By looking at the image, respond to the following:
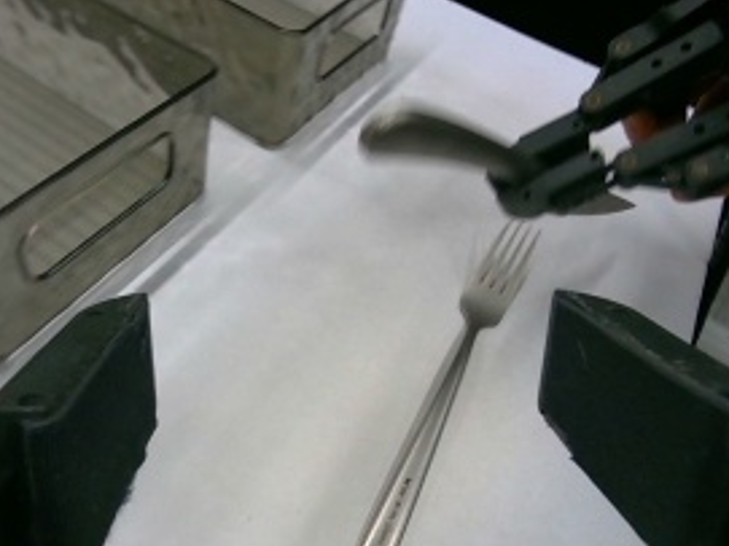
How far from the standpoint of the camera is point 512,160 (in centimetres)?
23.8

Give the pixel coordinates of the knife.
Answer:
[426, 135]

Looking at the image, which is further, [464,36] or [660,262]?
[464,36]

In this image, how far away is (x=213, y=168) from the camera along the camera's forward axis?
0.326 metres

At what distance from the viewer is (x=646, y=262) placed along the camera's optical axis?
0.370 m

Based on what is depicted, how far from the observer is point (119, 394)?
0.081 m

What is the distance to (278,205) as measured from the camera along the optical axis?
1.054ft

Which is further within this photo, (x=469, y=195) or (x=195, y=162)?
(x=469, y=195)

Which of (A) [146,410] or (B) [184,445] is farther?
(B) [184,445]

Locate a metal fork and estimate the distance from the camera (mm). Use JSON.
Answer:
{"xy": [447, 396], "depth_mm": 276}

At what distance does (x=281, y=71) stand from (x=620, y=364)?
26.3 centimetres

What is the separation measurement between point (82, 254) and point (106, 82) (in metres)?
0.115

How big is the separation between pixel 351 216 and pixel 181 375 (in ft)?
0.441

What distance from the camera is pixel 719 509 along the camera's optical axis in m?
0.072

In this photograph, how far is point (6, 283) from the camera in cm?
20.2

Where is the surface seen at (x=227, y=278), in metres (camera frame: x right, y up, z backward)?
(-0.068, -0.003, -0.283)

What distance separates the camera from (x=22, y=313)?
22.1 centimetres

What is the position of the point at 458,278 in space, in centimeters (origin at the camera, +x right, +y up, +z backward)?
(5.0, -0.3, -32.3)

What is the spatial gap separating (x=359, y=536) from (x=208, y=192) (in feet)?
0.625
